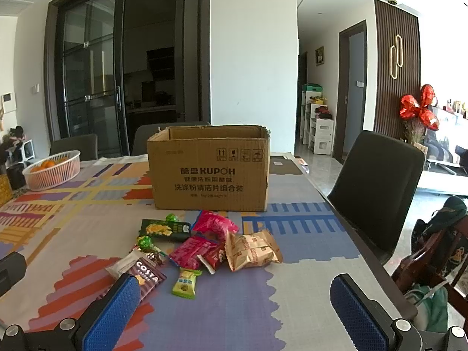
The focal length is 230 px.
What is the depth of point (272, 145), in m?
1.60
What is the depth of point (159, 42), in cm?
164.8
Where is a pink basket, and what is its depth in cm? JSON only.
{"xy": [45, 179], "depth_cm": 58.3}
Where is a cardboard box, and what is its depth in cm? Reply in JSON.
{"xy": [201, 167], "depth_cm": 41.8}
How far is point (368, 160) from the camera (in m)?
0.76
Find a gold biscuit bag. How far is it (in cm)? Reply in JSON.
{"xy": [249, 249], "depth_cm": 31.1}
